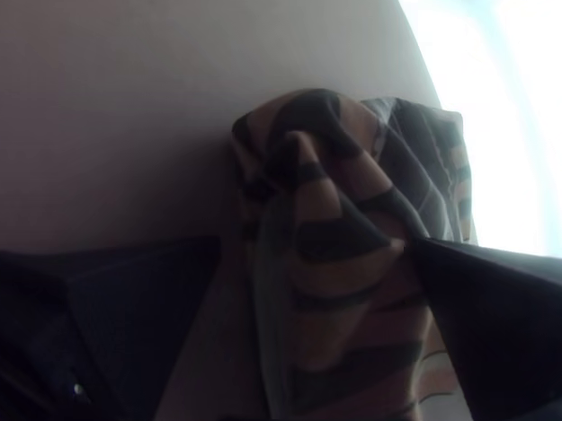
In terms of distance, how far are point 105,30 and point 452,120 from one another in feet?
0.682

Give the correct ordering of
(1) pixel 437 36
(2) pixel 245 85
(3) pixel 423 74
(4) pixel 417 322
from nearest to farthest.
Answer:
(4) pixel 417 322 → (2) pixel 245 85 → (3) pixel 423 74 → (1) pixel 437 36

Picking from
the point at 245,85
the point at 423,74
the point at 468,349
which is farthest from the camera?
the point at 423,74

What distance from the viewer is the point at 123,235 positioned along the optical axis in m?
0.101

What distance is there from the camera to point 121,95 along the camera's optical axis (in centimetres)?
10.6

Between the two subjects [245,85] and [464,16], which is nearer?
[245,85]

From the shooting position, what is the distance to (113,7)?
0.103 m

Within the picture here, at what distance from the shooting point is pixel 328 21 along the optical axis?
23.5cm

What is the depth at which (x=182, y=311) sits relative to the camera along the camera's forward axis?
0.085m

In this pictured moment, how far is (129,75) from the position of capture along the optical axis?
10.9 centimetres

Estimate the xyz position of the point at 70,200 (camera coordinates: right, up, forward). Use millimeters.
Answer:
(-73, 0, 89)

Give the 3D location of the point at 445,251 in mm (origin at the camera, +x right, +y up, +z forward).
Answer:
(46, -13, 79)

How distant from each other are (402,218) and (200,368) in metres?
0.096

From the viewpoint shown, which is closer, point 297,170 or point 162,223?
point 297,170

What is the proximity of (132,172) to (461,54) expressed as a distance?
0.663 meters

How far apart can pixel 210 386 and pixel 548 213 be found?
64.1 centimetres

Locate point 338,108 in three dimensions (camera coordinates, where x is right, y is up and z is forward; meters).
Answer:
(0.019, 0.034, 0.097)

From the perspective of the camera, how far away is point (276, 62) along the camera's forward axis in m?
0.175

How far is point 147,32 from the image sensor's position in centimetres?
11.6

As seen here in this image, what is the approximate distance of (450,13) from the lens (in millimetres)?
497

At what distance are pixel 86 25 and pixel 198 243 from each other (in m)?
0.103

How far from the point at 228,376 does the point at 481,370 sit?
0.315 feet

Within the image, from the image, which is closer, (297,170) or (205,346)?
(297,170)
